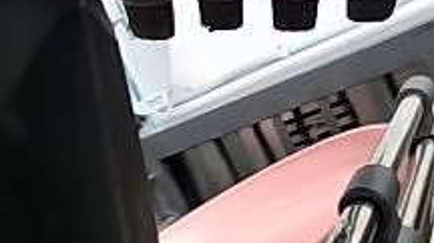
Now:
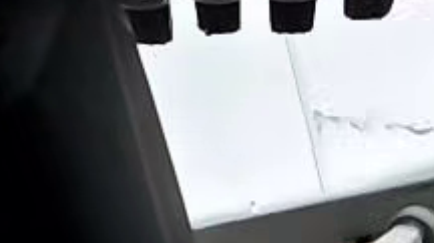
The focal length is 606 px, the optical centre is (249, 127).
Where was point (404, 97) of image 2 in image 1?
out of view
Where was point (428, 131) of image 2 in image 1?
out of view
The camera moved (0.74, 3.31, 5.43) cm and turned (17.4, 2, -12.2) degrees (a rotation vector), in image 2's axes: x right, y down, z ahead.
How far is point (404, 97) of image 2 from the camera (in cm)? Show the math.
In image 1: out of view, so can't triangulate
Estimated depth ≈ 39.8 cm
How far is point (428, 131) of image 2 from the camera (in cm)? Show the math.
In image 1: out of view, so can't triangulate
Estimated depth ≈ 39.1 cm
